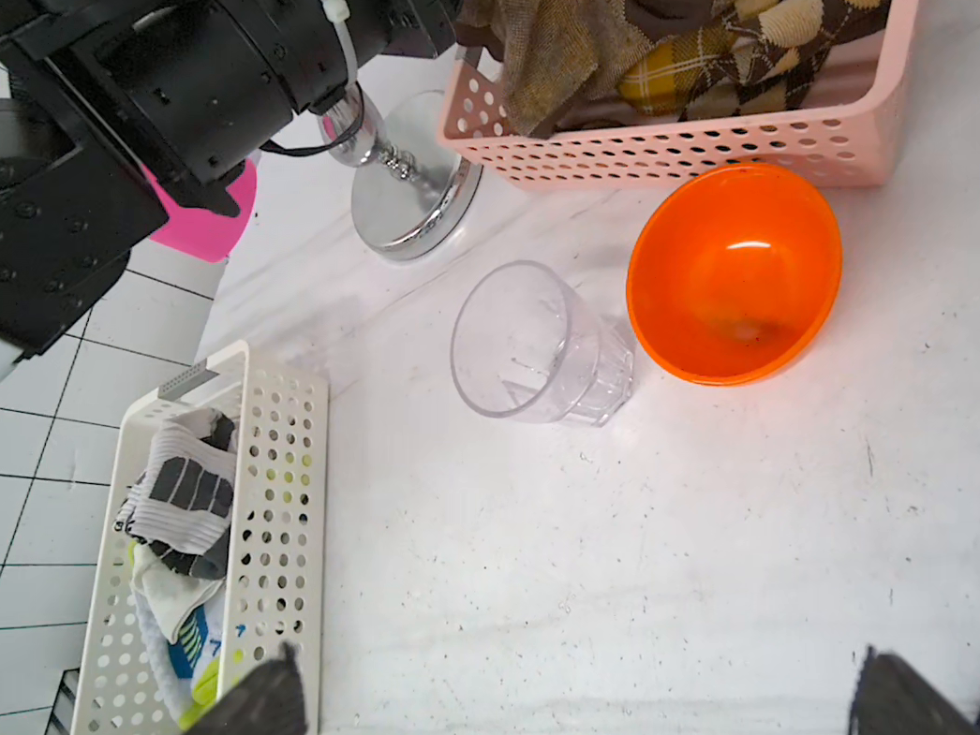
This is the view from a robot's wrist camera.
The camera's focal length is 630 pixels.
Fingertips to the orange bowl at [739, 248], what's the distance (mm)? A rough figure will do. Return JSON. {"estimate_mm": 294}
